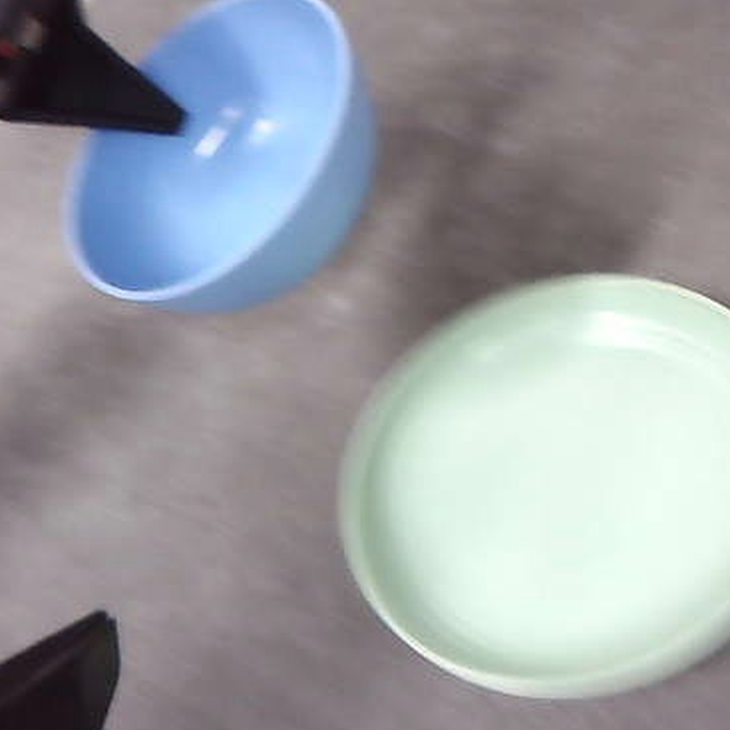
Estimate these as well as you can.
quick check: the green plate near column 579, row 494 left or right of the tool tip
right
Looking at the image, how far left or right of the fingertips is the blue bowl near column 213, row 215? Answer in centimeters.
11 left
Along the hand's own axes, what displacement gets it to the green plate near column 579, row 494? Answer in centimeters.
6 right / 10 down / 25 forward
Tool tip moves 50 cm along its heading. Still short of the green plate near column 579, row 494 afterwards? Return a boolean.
false
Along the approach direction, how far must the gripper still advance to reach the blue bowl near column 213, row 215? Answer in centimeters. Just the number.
34
